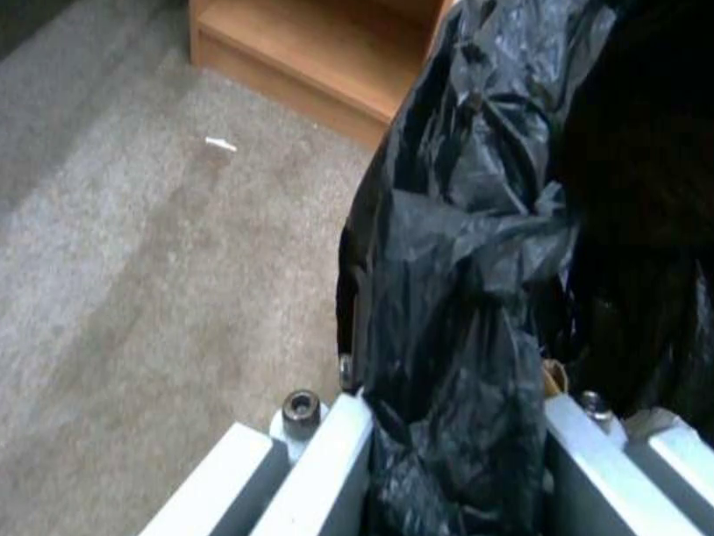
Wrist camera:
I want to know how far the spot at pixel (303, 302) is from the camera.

60.0 centimetres

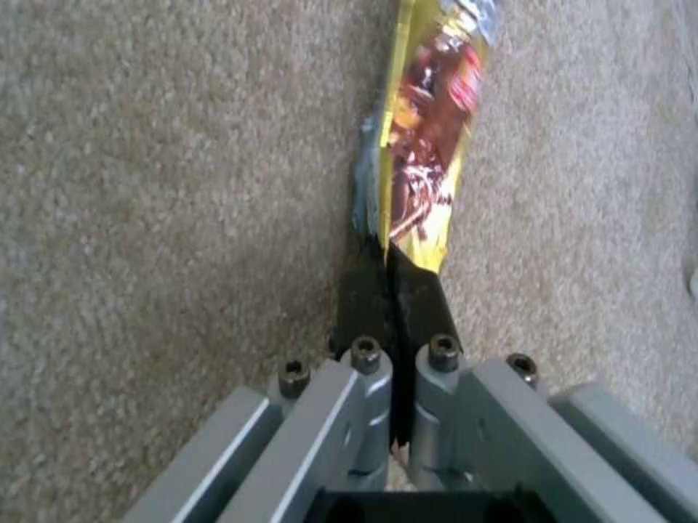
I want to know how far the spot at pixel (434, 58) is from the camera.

15.4 centimetres

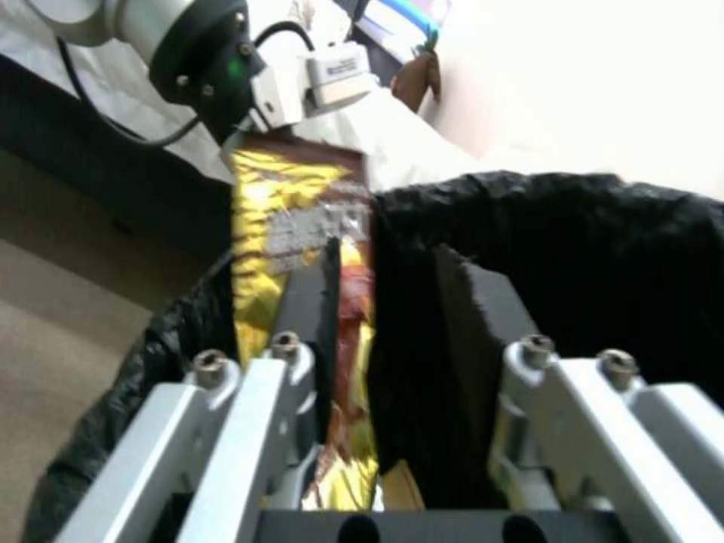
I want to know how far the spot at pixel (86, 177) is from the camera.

59.6 centimetres

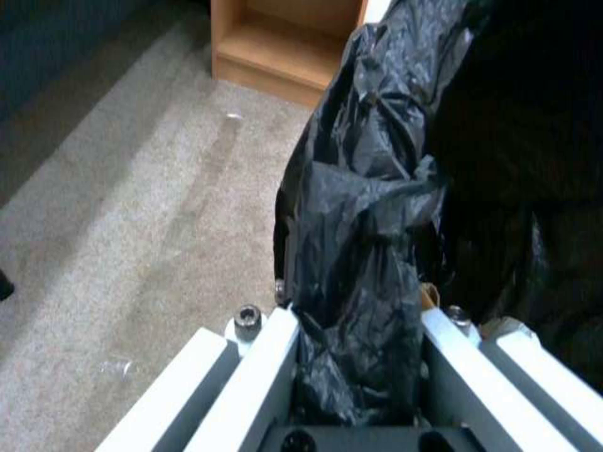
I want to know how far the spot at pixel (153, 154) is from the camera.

70.7 centimetres

